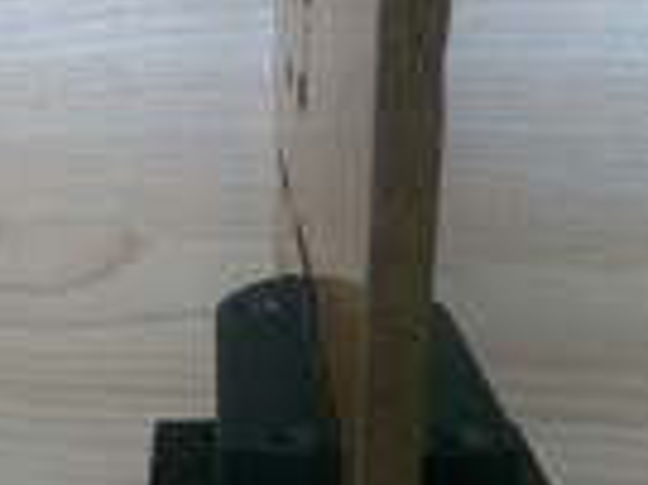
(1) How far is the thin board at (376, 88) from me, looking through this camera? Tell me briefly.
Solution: Looking through the camera, the thin board at (376, 88) is about 6.4 cm away.
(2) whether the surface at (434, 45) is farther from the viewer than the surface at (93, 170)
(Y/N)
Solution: N
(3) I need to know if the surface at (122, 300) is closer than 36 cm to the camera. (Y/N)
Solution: Y
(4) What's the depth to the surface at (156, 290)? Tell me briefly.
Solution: The surface at (156, 290) is at a depth of 22.9 cm.
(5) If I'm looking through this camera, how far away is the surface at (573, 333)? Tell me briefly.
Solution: From the lens, the surface at (573, 333) is about 21.8 cm away.
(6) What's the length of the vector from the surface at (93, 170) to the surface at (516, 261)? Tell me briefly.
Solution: The 3D distance between the surface at (93, 170) and the surface at (516, 261) comes to 9.3 cm.
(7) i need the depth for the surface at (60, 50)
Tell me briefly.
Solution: From the viewpoint of this photo, the surface at (60, 50) is 22.9 cm away.
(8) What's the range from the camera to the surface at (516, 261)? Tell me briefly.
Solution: The surface at (516, 261) has a depth from the camera of 21.9 cm.
